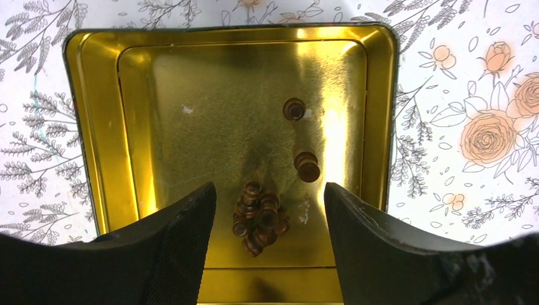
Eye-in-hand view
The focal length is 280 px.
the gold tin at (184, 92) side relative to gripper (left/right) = left
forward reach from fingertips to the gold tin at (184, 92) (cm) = 7.4
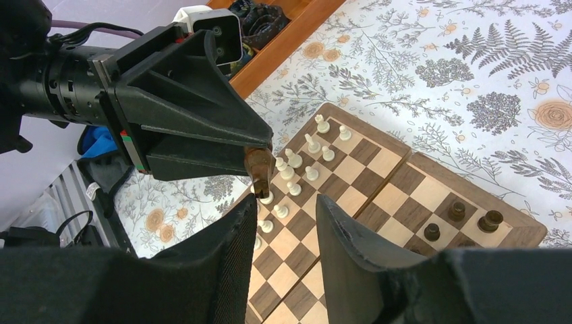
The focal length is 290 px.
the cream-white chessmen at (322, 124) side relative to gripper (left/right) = right
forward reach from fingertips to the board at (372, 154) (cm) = 16.3
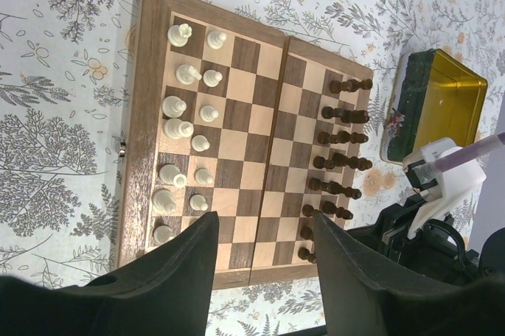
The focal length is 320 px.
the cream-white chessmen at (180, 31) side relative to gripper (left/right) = left
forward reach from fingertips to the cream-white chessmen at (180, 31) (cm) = 17.8
